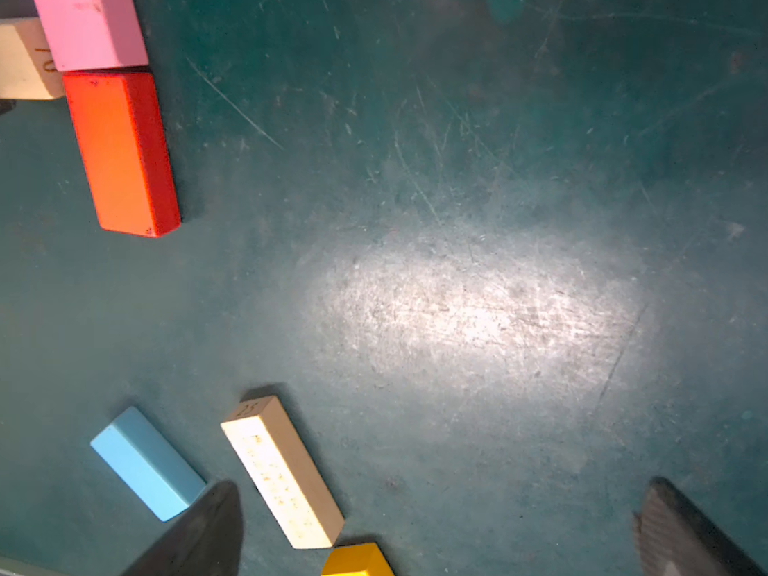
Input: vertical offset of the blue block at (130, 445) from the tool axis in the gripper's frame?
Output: For the arm to point straight at the blue block at (130, 445), its up/down shift in the end effector's frame is 11.0 cm down.
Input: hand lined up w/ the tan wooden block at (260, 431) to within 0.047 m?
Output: No.
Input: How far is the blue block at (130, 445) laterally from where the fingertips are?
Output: Looks like 15.8 cm to the left.
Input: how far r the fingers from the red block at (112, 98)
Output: It measures 17.3 cm.
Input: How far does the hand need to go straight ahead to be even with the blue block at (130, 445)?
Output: Looks like 11.3 cm.
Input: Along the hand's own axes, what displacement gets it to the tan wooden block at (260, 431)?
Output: The gripper should go 7.7 cm to the left, 7.8 cm down and 9.3 cm forward.
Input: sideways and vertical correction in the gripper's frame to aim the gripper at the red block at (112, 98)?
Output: The alignment correction needed for the red block at (112, 98) in the gripper's frame is 11.8 cm to the left and 5.7 cm up.
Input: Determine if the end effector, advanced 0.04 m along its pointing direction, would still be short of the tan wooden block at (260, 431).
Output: Yes.
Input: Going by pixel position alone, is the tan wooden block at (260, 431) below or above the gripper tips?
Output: The tan wooden block at (260, 431) appears above the gripper tips in the photo.
